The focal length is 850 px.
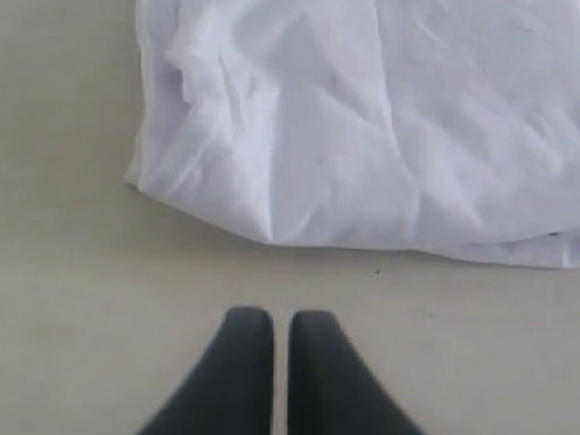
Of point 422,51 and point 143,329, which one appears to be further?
point 422,51

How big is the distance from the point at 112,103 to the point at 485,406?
19.7cm

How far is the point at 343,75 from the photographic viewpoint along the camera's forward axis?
14.67 inches

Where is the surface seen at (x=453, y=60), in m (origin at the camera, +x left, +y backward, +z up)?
(-0.076, -0.394, 0.073)

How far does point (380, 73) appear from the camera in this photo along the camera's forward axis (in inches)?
15.01

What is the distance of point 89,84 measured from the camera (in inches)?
14.76

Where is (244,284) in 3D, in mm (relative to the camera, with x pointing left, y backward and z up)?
(17, -330, -26)

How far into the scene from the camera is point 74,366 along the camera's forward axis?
0.296 m

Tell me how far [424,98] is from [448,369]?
0.121m

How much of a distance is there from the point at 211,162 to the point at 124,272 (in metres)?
0.055

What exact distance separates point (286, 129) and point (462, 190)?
0.075m

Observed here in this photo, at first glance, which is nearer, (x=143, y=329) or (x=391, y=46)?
(x=143, y=329)

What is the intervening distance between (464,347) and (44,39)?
22.7 cm

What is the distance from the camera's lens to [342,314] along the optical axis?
1.089ft

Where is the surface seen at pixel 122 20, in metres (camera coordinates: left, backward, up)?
(0.079, -0.404, 0.094)

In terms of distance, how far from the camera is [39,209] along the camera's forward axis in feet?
1.085

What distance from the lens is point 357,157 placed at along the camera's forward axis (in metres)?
0.342

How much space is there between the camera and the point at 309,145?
344mm

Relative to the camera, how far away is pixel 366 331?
1.080 ft

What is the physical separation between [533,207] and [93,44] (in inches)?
8.18

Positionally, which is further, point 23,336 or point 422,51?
point 422,51
